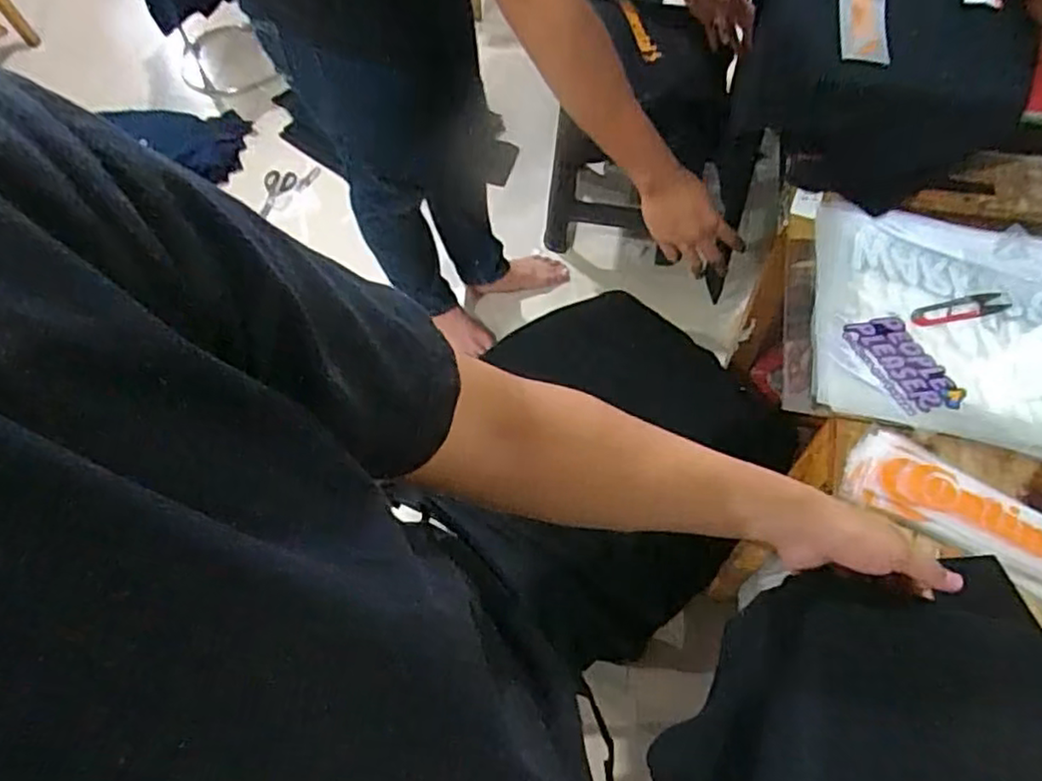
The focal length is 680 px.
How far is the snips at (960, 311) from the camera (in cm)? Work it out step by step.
Edges: (910, 322), (1008, 300)
True span ≈ 11.5 cm
Span in pixels = sqrt((1008 - 910)^2 + (322 - 300)^2) = 100 px
Depth = focal length * true span / span in pixels = 680 * 11.5 / 100 = 78.2 cm
